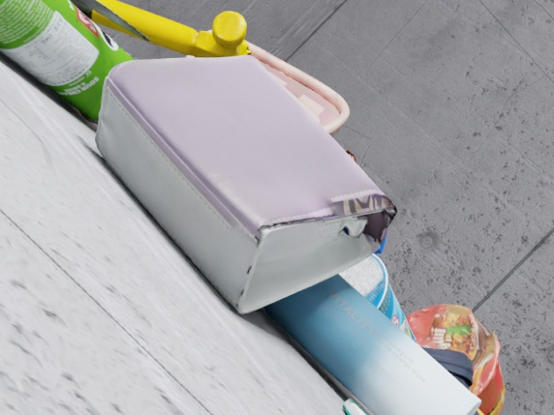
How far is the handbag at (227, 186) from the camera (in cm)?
66.4
